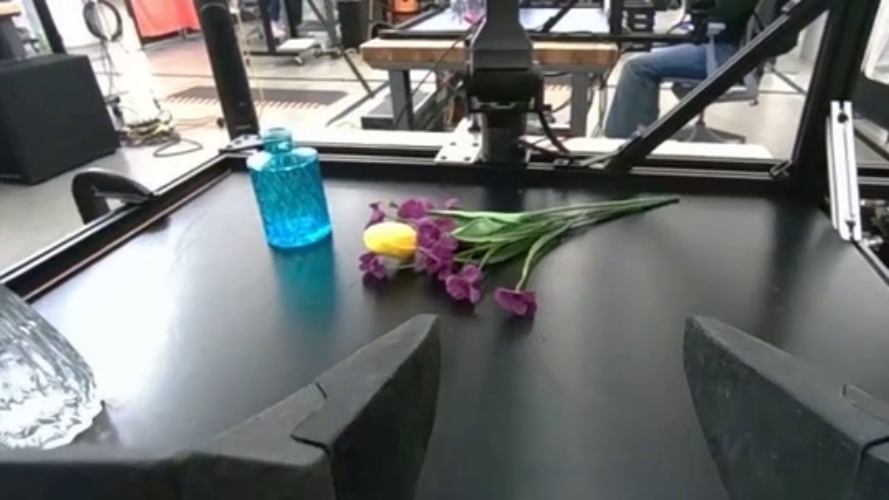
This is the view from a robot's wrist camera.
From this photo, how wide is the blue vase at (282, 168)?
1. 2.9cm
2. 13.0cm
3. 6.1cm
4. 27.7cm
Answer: 3
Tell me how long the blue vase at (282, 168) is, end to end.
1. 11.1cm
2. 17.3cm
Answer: 1
